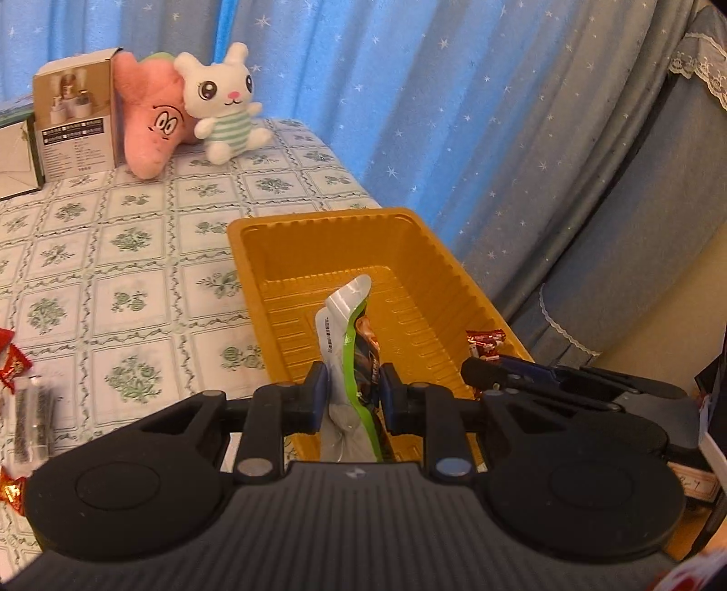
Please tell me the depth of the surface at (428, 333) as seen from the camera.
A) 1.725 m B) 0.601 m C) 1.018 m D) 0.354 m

D

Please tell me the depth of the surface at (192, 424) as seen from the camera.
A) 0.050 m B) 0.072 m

B

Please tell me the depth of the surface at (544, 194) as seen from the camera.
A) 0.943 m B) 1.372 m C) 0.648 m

A

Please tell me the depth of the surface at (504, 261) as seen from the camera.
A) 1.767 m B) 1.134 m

B

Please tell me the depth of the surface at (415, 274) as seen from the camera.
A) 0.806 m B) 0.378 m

B

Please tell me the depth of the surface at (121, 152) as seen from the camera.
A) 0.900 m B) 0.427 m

B

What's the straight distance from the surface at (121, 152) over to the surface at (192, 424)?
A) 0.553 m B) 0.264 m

A

